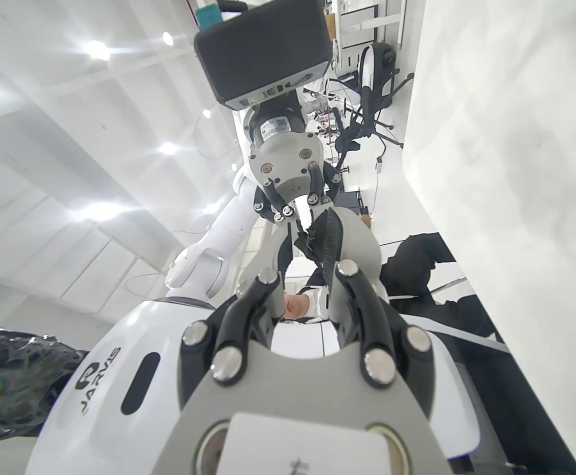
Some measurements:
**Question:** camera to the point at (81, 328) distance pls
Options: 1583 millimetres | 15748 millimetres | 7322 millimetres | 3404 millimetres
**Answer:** 3404 millimetres

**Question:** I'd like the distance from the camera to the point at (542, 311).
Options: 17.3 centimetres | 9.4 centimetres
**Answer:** 17.3 centimetres

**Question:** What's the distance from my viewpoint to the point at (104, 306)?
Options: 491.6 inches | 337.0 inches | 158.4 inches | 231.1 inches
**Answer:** 158.4 inches

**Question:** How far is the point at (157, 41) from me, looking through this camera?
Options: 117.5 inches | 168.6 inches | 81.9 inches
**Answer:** 168.6 inches

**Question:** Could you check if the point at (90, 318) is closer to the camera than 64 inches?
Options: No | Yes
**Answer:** No

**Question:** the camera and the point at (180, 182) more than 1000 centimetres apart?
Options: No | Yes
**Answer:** No

